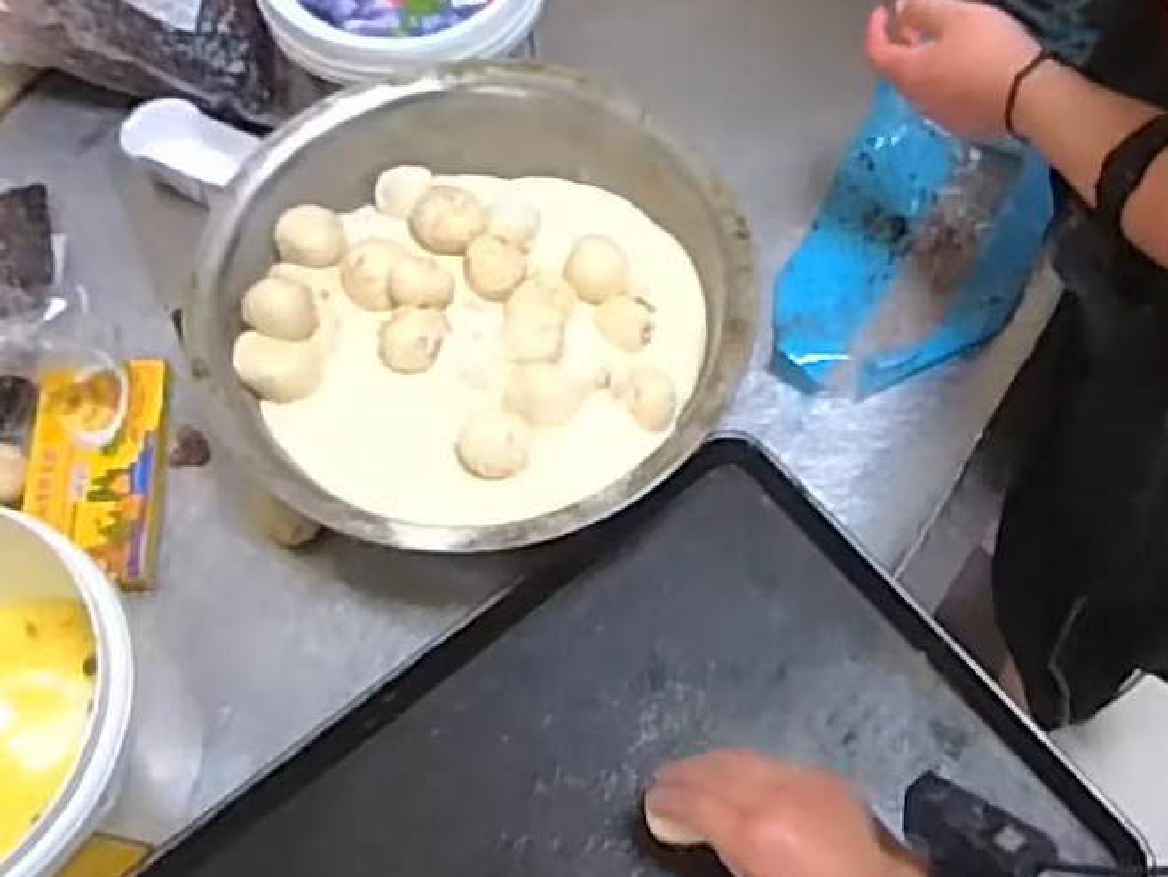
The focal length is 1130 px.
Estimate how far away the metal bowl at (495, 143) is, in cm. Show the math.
Edge pixels: (181, 316), (756, 316)
True size: about 39.2 cm
Size in the image = 756 - 181 = 575 px
Distance from the camera = focal length * true size / size in the image = 1130 * 39.2 / 575 = 77.0 cm
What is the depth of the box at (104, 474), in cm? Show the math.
Edge pixels: (139, 359), (119, 590)
True size: about 15.9 cm
Size in the image = sqrt((139 - 119)^2 + (590 - 359)^2) = 232 px
Distance from the camera = focal length * true size / size in the image = 1130 * 15.9 / 232 = 77.4 cm
